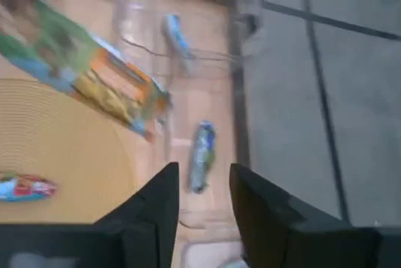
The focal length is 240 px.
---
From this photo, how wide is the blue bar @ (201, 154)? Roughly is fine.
41 mm
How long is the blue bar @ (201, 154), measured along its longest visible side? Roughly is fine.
126 mm
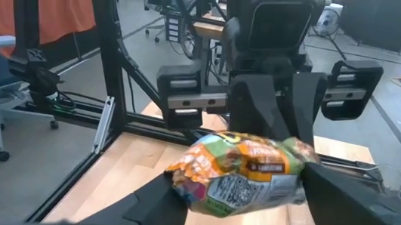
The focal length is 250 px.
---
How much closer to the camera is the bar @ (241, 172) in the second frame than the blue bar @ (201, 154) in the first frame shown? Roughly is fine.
304 mm
